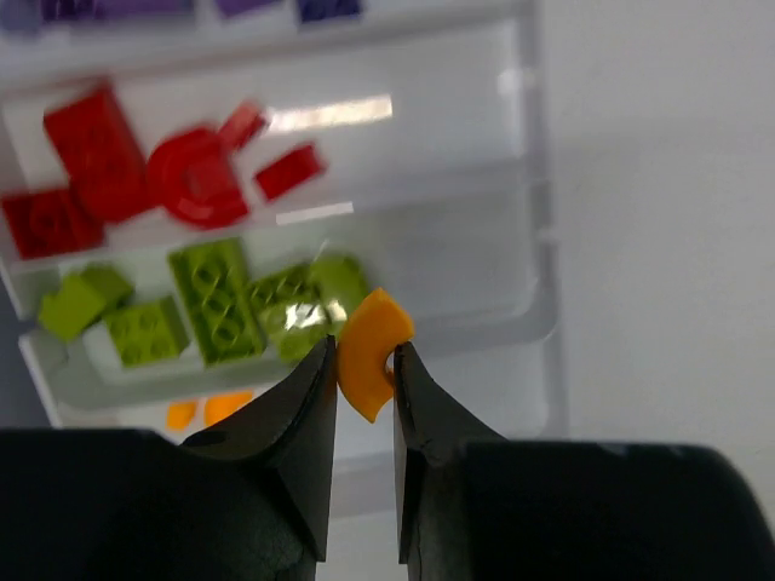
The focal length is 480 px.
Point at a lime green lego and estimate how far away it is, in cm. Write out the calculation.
Pixel: (218, 309)
Opposite edges: (202, 245), (234, 359)
Size in pixels = √((234 - 202)² + (359 - 245)²) = 118 px
Real size ≈ 6.1 cm
Distance from the camera = focal length · real size / size in pixels = 480 · 6.1 / 118 = 24.8 cm
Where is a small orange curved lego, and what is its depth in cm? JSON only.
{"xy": [371, 351], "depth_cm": 13.1}
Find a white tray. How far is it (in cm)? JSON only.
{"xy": [540, 254], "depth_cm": 25.7}
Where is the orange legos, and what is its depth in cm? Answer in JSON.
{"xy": [179, 415], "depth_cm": 26.6}
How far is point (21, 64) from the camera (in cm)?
21.9
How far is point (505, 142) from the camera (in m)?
0.239
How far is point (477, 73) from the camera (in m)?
0.229
